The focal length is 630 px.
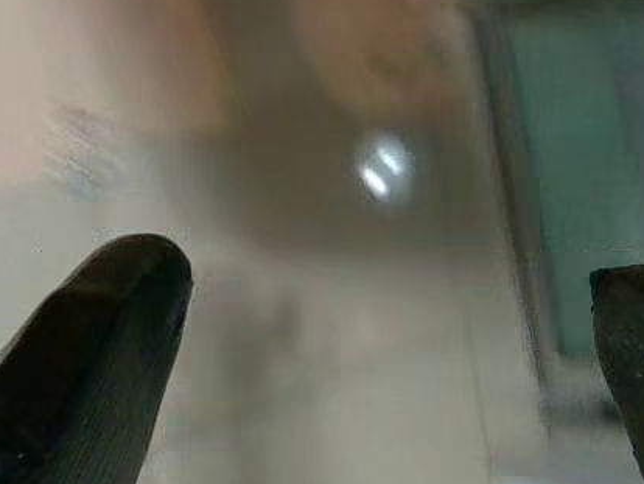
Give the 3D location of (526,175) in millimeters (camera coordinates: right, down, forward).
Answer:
(311, -102, 943)

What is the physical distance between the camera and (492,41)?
942 millimetres

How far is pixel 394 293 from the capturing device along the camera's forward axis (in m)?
0.866

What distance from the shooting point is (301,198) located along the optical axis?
82.4 centimetres

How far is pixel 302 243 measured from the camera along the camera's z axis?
32.34 inches

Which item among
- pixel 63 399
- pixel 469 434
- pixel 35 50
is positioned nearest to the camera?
pixel 63 399

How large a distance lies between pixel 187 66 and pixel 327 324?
1.231ft

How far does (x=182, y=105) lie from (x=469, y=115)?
16.93 inches

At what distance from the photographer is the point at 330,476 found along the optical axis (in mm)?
821

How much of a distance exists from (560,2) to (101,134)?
651 millimetres

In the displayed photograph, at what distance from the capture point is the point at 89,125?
0.709 m

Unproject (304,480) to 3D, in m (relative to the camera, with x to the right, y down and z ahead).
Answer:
(-0.022, 0.302, 0.811)

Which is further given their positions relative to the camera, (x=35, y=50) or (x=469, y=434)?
(x=469, y=434)

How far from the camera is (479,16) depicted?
939 mm

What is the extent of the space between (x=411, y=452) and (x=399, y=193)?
1.163ft

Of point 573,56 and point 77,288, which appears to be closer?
point 77,288

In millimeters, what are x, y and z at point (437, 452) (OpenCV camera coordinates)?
(163, 293, 885)

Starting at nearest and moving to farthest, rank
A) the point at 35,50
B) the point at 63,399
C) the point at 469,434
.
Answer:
1. the point at 63,399
2. the point at 35,50
3. the point at 469,434

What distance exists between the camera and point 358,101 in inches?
33.77

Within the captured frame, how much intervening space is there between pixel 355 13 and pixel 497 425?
63.3cm

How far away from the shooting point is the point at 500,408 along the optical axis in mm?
944

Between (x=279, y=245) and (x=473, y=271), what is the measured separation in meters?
0.308

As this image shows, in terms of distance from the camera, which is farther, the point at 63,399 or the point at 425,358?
the point at 425,358
